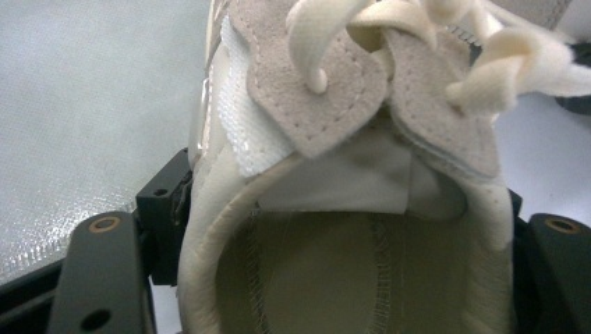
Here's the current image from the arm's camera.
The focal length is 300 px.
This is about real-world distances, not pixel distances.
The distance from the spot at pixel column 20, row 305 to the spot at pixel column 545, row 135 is 18 centimeters.
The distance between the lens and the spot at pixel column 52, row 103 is 13 centimeters.
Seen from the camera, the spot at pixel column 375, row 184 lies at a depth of 6 centimeters.
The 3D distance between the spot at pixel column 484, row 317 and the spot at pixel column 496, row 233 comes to 2 centimeters.
